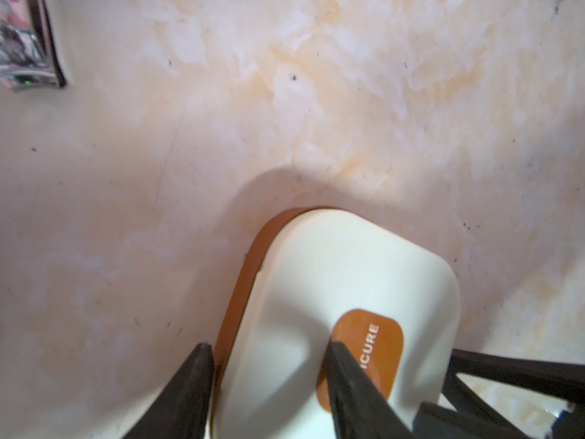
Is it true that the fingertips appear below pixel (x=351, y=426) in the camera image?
no
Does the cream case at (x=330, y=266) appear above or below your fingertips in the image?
above
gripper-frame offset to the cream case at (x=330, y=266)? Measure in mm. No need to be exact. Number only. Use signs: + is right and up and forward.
(+24, +31, +13)
